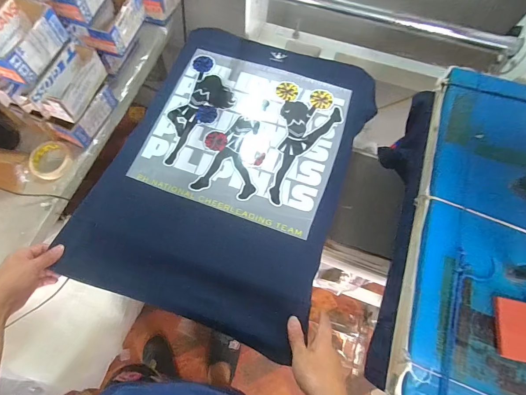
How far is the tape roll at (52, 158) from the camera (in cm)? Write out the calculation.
Endpoints: (28, 160), (72, 160)
Real span: about 10.6 cm
Span in the image = 72 - 28 = 44 px
Focal length: about 300 px
Depth = focal length * real span / span in the image = 300 * 10.6 / 44 = 72.3 cm
